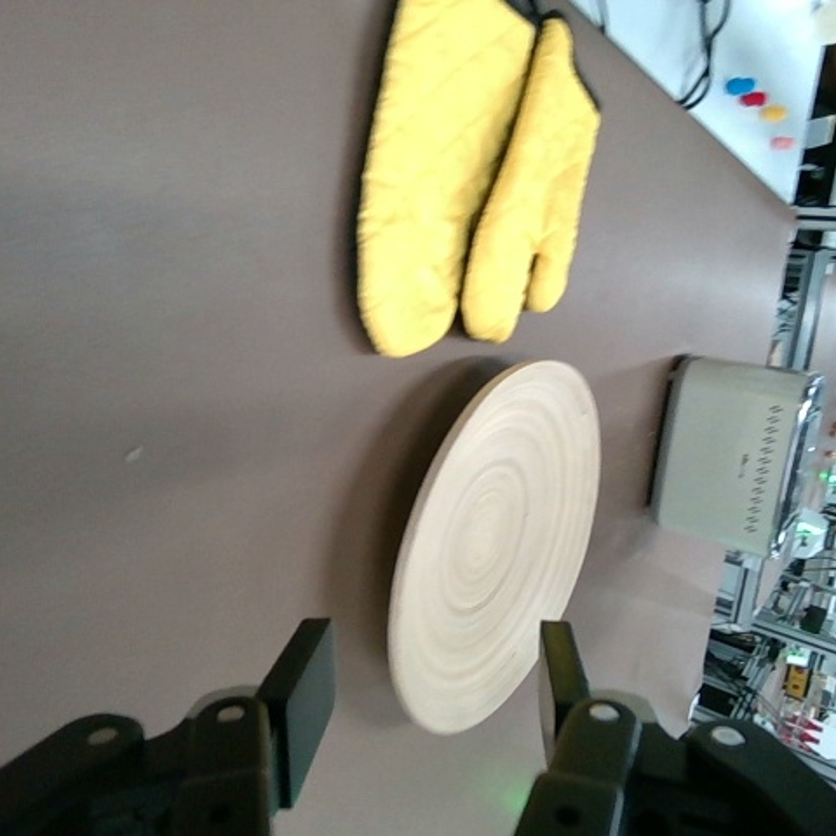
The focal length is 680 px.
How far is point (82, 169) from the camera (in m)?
0.256
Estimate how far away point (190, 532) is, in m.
0.331
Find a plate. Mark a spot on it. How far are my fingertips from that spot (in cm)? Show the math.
Where the fingertips would meet: pixel (435, 680), depth ≈ 16.4 cm
Plate: pixel (498, 525), depth ≈ 56.8 cm
Ahead = object depth - fingertip depth = 56.8 - 16.4 = 40.4 cm
Right of the fingertips ≈ 2.8 cm
Down from the fingertips ≈ 2.1 cm
Distance = √(ahead² + right² + down²) = √(40.4² + 2.8² + 2.1²) = 40.6 cm
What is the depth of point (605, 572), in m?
0.872
